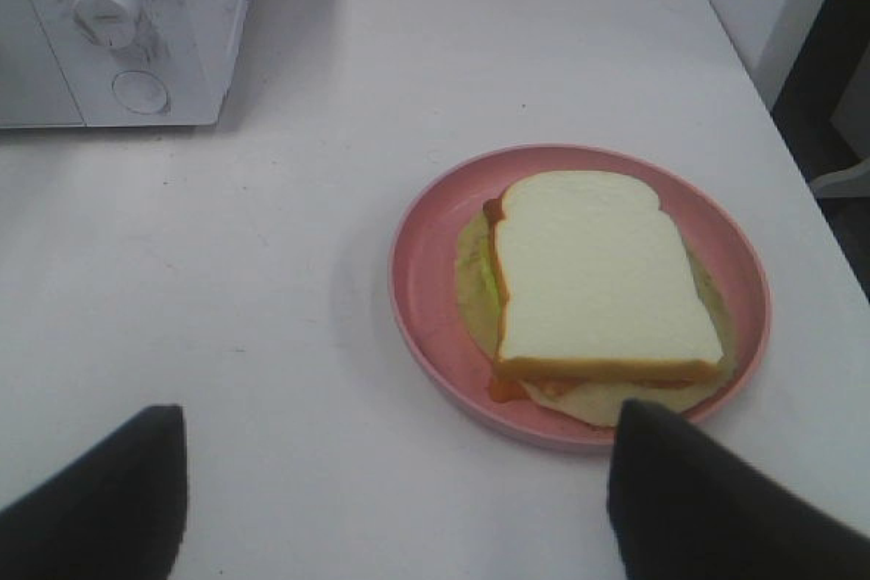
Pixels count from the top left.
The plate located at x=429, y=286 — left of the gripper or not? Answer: no
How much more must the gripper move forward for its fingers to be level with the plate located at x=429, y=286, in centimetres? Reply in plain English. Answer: Only counting the approach direction, the plate located at x=429, y=286 is forward of the fingertip plane by 28.8 centimetres.
